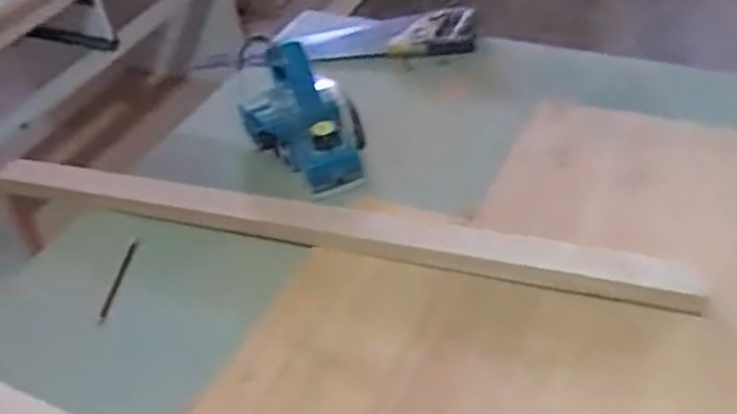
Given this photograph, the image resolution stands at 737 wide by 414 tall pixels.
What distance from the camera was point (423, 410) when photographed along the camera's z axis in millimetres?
751

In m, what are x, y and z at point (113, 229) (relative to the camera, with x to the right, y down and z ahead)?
(-0.385, 0.034, 1.127)

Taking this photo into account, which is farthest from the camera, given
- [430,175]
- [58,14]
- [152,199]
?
[58,14]

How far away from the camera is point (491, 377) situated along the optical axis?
768mm

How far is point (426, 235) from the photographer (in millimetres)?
932

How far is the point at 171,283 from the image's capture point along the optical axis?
3.280 feet

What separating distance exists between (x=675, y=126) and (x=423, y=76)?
45.7 cm

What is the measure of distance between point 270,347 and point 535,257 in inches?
12.75

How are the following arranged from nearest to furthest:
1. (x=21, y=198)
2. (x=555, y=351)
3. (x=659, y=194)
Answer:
(x=555, y=351)
(x=659, y=194)
(x=21, y=198)

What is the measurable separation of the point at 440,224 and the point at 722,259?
12.93 inches

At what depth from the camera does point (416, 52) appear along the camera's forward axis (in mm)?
1329

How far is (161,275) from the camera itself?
1.012 m

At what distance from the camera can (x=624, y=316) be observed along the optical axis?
2.642 ft

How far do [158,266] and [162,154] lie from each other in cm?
40.6

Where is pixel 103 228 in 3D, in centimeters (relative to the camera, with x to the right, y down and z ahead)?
(-40.3, 3.2, 113.6)

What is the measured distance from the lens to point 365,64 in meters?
1.385

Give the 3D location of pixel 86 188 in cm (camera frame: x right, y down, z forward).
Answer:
(-42.4, -2.8, 112.4)

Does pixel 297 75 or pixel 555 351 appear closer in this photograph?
pixel 555 351

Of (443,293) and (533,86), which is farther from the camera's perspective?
(533,86)

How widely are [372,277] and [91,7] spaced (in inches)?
64.50

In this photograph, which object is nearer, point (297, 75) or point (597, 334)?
point (597, 334)

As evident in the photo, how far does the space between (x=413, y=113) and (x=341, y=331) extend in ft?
2.123

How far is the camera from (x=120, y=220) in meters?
1.113
